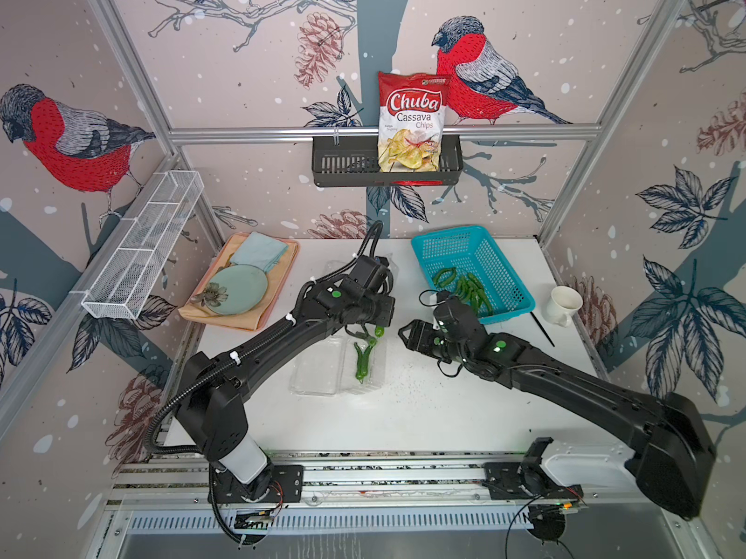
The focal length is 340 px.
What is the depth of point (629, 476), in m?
0.468
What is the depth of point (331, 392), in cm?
87.8
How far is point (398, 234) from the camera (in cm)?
125.3
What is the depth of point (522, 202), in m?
1.158
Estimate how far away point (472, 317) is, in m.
0.600
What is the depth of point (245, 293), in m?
1.070
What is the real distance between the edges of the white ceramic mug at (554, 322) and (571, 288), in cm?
11.1
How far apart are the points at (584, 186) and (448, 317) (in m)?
0.767
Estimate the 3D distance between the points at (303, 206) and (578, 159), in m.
0.869
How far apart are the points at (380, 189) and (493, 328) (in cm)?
56.1
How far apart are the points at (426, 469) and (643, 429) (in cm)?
48.2
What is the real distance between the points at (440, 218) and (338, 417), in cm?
74.1
